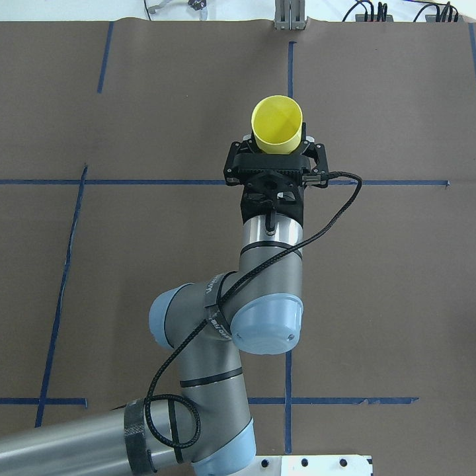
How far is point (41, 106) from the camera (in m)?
0.951
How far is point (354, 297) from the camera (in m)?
0.820
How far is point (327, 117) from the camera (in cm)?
95.0
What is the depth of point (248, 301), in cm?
49.3
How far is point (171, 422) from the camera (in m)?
0.512
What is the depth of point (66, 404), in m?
0.754
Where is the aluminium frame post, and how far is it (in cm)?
(289, 14), 99.2 cm
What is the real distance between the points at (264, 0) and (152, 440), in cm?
109.4
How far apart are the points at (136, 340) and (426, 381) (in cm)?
49.4
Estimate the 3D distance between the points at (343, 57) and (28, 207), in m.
0.705
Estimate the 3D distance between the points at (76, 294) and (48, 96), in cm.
44.4
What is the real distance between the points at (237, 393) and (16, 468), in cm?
23.2
